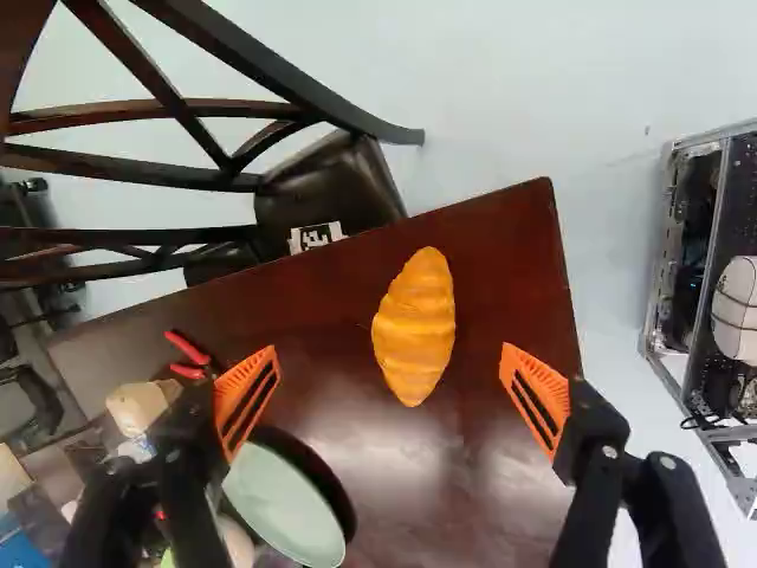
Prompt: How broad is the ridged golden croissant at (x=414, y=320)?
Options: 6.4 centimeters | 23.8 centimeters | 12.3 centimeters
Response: 6.4 centimeters

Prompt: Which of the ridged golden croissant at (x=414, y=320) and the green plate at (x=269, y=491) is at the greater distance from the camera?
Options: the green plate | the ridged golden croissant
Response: the green plate

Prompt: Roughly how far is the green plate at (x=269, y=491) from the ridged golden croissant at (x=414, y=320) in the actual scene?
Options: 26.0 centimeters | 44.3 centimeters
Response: 44.3 centimeters

